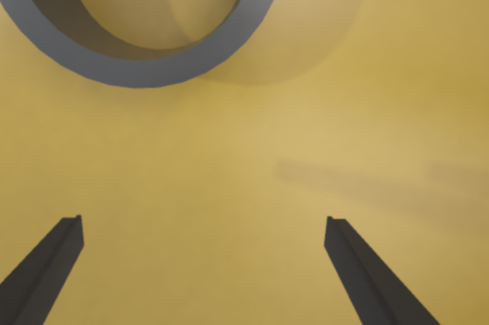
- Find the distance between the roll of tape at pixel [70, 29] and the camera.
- 5.0 inches
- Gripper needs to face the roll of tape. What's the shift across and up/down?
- Left by 1.8 inches, then up by 2.1 inches
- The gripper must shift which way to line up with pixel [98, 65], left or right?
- Left
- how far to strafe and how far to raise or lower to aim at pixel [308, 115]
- Right by 1.9 inches, then up by 0.4 inches
